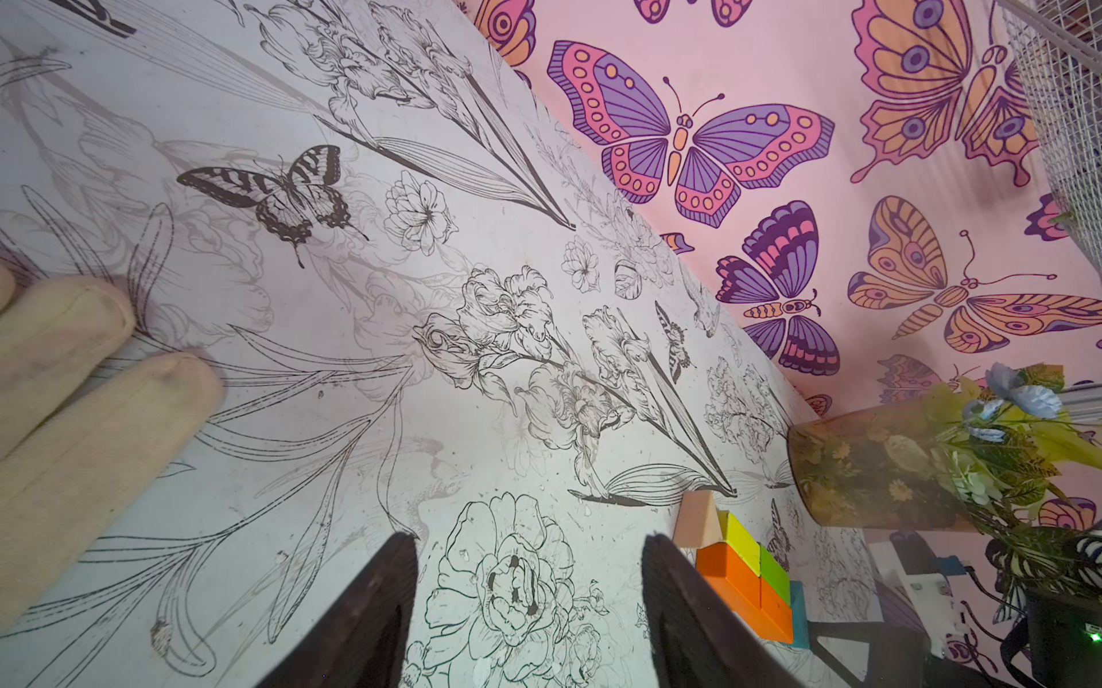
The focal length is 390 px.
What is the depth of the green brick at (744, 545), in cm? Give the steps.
Real size ≈ 6.0 cm
Edge pixels: (719, 517), (760, 563)
Size in the image = √((760 - 719)² + (563 - 517)²) = 62 px
Depth = focal length × real size / size in the image = 390 × 6.0 / 62 = 37.7 cm
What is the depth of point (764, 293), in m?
0.612
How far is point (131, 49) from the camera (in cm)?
20.2
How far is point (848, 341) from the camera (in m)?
0.647
